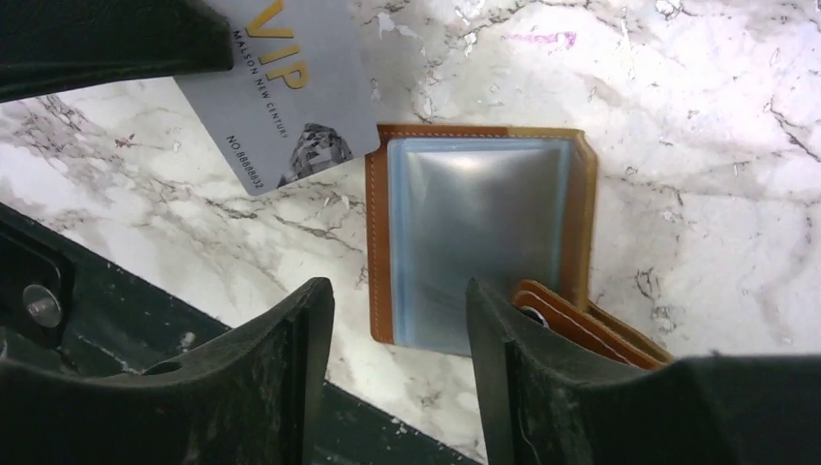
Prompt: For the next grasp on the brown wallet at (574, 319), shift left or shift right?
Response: right

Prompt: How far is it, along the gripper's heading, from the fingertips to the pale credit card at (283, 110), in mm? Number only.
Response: 39

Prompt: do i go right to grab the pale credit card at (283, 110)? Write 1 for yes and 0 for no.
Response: 0

